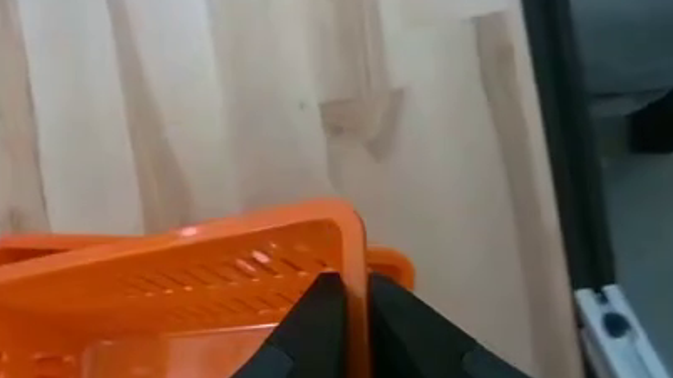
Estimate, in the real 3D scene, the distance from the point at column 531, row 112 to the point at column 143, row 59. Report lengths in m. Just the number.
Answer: 0.203
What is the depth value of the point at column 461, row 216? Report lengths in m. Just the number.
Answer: 0.295
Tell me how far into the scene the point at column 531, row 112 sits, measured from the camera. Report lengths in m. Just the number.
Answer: 0.286
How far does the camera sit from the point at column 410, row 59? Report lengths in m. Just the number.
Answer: 0.293
